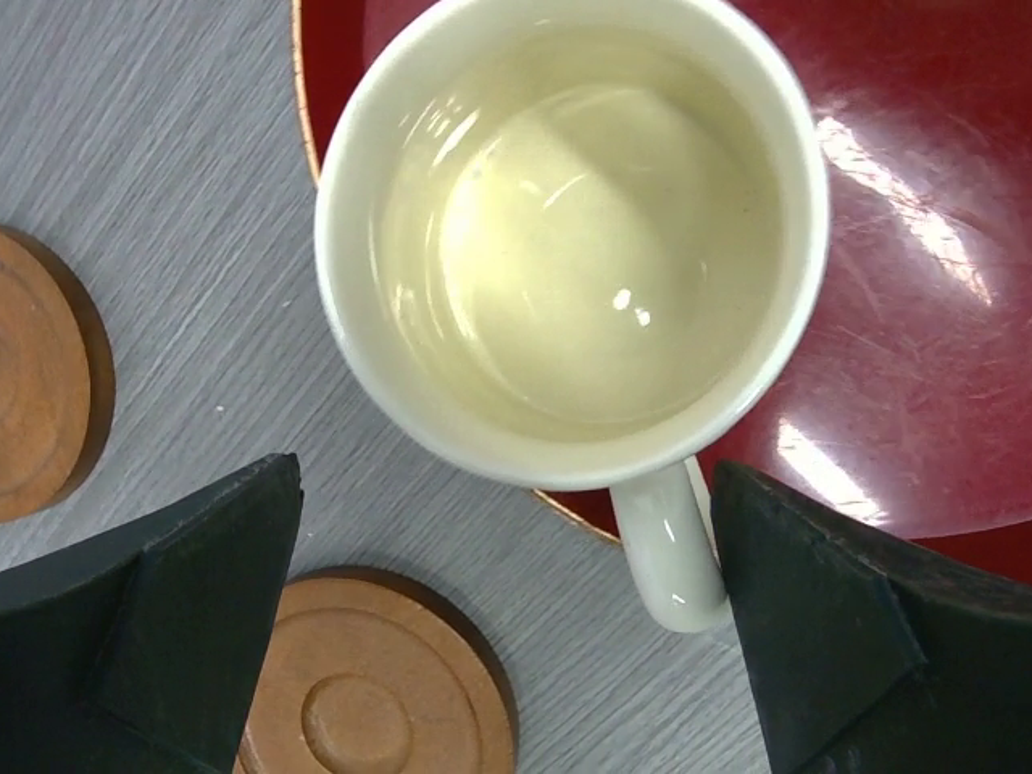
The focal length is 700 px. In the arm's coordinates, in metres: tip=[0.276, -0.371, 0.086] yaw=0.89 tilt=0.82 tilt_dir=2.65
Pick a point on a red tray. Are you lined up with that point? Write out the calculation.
Red tray: pixel (977, 411)
Spot straight below the gripper: (550, 434)
Error right in the image ≈ 0.118 m
Error up in the image ≈ 0.010 m
Image right, in the arm's axes = (cos(yaw), sin(yaw)) = (cos(0.89), sin(0.89)) = (0.629, 0.777)
Image up, in the arm's axes = (-sin(yaw), cos(yaw)) = (-0.777, 0.629)
Move = error right × image right + error up × image up = 0.118 × (0.629, 0.777) + 0.010 × (-0.777, 0.629) = (0.066, 0.098) m
Target = tip + move = (0.276, -0.371) + (0.066, 0.098) = (0.342, -0.273) m
Length of the move = √(0.066² + 0.098²) = 0.118 m
Lined up (within 0.02 m)? 0.118 ≥ 0.02, so no
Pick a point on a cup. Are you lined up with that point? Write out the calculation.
Cup: pixel (573, 205)
Spot straight below the gripper: (550, 434)
Error right in the image ≈ 0.016 m
Error up in the image ≈ 0.055 m
Image right, in the arm's axes = (cos(yaw), sin(yaw)) = (cos(0.89), sin(0.89)) = (0.629, 0.777)
Image up, in the arm's axes = (-sin(yaw), cos(yaw)) = (-0.777, 0.629)
Move = error right × image right + error up × image up = 0.016 × (0.629, 0.777) + 0.055 × (-0.777, 0.629) = (-0.033, 0.047) m
Target = tip + move = (0.276, -0.371) + (-0.033, 0.047) = (0.243, -0.324) m
Length of the move = √((-0.033)² + 0.047²) = 0.057 m
Lined up (within 0.02 m)? 0.057 ≥ 0.02, so no
